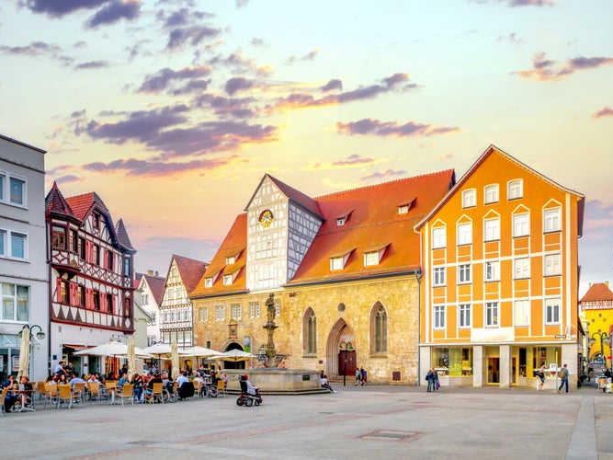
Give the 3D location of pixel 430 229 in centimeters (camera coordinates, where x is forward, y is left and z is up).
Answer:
(4880, -858, 3)

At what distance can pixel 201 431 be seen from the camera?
57.2ft

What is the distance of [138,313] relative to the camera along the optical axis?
6924 centimetres

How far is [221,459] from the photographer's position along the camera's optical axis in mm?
12504

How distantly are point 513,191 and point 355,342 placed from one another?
631 inches

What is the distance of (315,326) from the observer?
5503cm

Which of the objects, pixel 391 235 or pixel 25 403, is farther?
pixel 391 235

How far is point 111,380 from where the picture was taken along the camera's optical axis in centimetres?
3446

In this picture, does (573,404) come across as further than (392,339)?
No

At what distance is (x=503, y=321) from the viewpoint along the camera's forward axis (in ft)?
145

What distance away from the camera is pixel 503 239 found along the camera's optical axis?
1770 inches

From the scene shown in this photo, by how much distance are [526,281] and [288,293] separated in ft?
66.0

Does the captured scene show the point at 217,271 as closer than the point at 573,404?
No

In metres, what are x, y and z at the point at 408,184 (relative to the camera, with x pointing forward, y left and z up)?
(57.34, -8.29, 3.69)

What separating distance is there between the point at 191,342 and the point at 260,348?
51.8 feet

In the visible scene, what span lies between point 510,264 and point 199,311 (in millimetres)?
30631

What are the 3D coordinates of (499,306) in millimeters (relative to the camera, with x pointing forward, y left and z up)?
(44405, -12173, -4840)

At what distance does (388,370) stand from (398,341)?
217 centimetres

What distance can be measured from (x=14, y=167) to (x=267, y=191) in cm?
2642

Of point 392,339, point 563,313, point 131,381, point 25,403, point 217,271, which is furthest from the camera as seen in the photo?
point 217,271

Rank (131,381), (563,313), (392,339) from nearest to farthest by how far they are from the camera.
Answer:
(131,381) → (563,313) → (392,339)

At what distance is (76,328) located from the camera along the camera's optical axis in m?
41.9

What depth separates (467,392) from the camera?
124 feet
